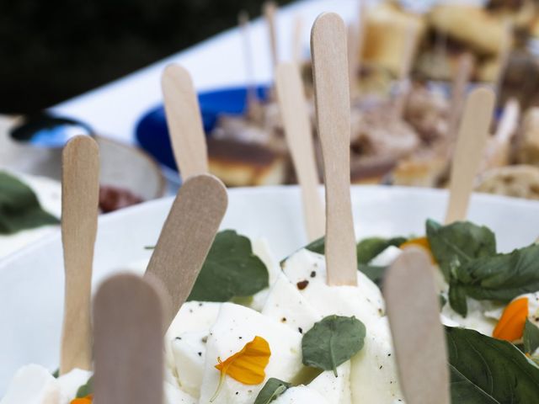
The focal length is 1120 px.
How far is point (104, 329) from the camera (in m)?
0.23
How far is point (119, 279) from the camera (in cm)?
22.6
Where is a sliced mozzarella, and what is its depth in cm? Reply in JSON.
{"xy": [333, 295], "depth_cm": 32.8}
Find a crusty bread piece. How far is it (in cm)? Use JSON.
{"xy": [246, 163], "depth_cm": 59.1}
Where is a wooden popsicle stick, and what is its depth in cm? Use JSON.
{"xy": [333, 144], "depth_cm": 31.5}
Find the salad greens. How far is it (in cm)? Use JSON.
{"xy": [230, 270], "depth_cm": 35.3}
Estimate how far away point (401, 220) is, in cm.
42.6
